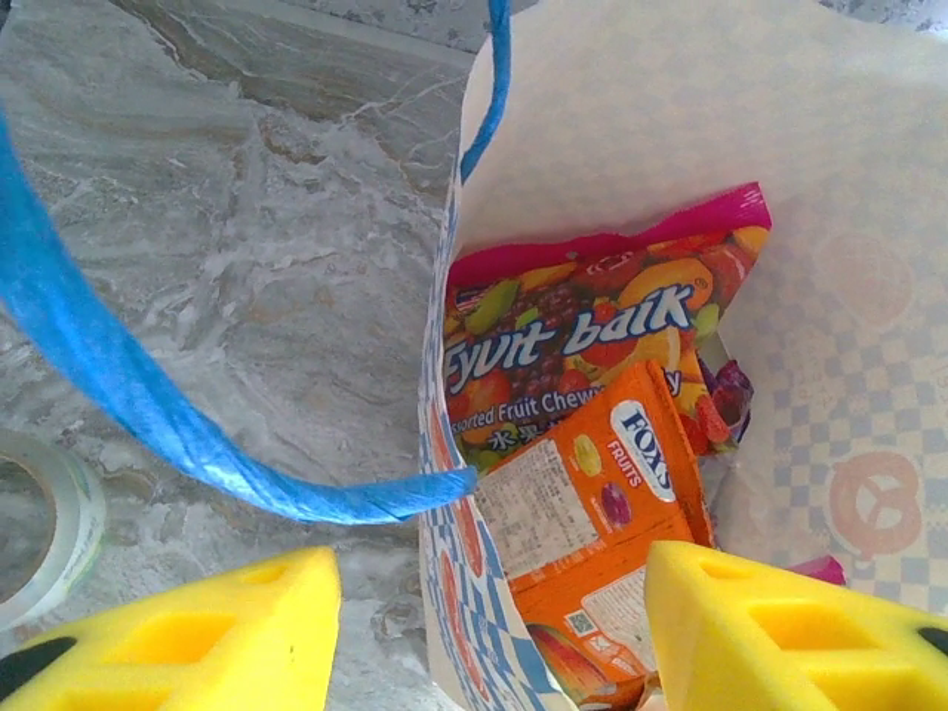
How far is the paper bag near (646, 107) beyond where the jaws currently end, along the gripper axis? Use mm.
=> ~196 mm
Does the paper bag sit on the left-hand side of the gripper in this picture? Reply YES or NO.
=> NO
how far in front of the tool tip is the orange packet, along the approach
Use mm.
=> ~132 mm
The orange packet — left of the gripper or not? Reply YES or NO.
=> NO
